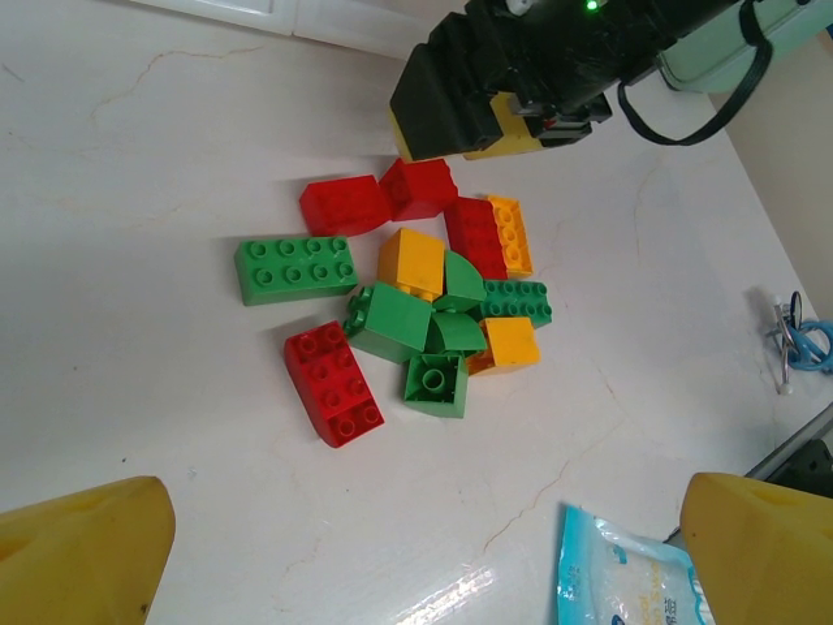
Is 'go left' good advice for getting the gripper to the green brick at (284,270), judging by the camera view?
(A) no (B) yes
B
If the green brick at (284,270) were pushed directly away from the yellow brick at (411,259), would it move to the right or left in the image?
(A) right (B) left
B
